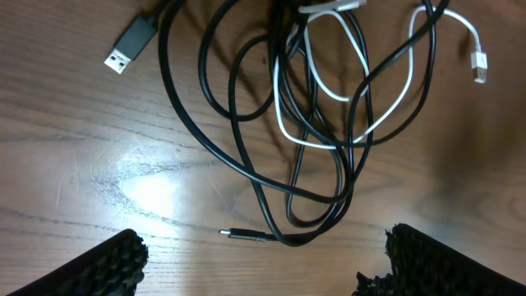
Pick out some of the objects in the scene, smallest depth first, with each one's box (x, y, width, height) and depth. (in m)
1. black usb cable: [105, 0, 344, 247], 0.186 m
2. white usb cable: [273, 1, 214, 149], 0.237 m

